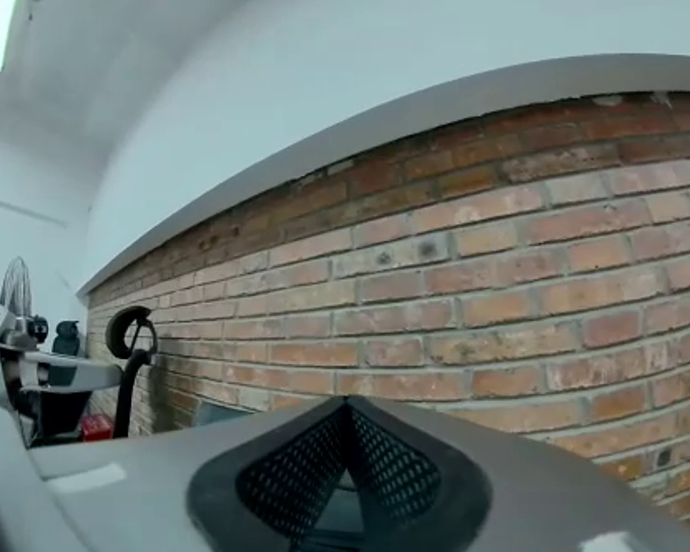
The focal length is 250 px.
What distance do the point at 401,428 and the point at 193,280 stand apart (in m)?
0.894

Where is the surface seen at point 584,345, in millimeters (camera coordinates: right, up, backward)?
(358, -104, -281)

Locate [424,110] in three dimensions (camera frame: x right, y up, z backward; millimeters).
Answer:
(137, 290, -380)

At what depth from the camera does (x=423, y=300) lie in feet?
1.382

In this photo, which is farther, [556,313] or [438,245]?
[438,245]

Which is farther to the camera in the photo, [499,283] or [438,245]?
[438,245]

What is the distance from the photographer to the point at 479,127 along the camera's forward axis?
1.362ft

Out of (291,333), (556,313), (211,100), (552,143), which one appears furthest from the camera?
(211,100)

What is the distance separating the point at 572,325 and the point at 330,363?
1.406ft

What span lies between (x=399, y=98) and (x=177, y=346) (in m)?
0.970

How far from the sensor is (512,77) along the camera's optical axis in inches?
11.37

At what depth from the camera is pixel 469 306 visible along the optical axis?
380 millimetres

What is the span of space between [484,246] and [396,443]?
0.393 meters

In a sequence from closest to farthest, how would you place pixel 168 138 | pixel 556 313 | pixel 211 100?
pixel 556 313 < pixel 211 100 < pixel 168 138

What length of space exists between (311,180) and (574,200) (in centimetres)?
55.3

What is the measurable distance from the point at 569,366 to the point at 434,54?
0.554 meters

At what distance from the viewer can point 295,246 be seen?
58.5 centimetres

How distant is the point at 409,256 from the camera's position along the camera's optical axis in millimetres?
446

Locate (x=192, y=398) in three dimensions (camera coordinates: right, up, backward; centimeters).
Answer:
(-49.5, -39.3, -69.6)

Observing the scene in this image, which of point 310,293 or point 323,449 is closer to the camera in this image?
point 323,449

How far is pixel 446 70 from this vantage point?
32.0 centimetres

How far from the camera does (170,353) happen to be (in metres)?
0.805

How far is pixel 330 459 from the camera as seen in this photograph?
0.303 feet
